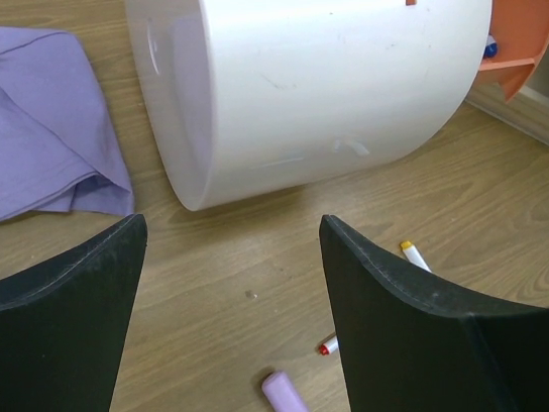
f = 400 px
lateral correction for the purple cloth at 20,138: Left
